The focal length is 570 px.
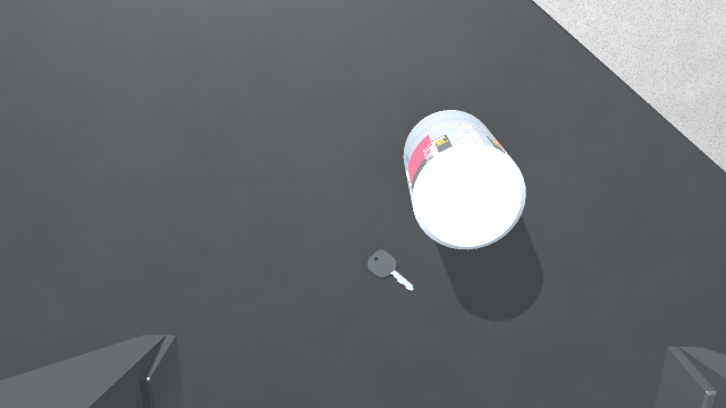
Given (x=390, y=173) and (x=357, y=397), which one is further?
(x=357, y=397)

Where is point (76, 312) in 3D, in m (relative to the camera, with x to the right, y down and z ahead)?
(-0.266, 0.101, 0.531)

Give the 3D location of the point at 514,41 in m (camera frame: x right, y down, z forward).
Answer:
(0.116, -0.125, 0.439)

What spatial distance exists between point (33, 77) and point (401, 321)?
372 mm

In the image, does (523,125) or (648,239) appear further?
(648,239)

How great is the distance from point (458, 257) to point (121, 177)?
0.979 ft

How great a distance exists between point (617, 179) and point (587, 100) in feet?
0.247

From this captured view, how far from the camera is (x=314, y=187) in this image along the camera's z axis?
484 mm

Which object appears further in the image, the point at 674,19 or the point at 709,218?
the point at 674,19

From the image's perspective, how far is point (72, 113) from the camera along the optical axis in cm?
46.3

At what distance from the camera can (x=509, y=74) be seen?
448 millimetres

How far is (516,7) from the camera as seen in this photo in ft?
1.410

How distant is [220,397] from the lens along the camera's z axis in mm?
565

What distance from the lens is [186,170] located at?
479 mm

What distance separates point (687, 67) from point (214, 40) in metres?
1.306

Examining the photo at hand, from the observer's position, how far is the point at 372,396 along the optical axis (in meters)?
0.563

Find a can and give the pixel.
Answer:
[462,181]

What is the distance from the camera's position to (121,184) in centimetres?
48.4

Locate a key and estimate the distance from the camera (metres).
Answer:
[386,266], 0.507 metres
